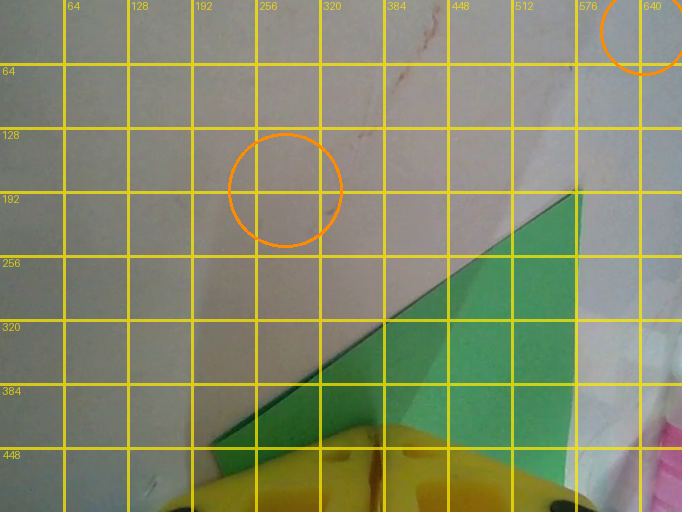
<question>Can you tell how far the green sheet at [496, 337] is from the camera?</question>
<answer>11.3 cm</answer>
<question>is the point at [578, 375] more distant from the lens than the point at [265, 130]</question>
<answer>yes</answer>
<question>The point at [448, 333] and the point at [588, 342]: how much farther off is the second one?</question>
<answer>5.0 cm</answer>
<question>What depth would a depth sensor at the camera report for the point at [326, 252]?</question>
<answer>7.4 cm</answer>
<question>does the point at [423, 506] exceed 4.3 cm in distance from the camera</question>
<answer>yes</answer>
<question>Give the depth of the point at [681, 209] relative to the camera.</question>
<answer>17.5 cm</answer>
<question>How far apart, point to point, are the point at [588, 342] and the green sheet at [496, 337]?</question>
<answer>5.4 cm</answer>
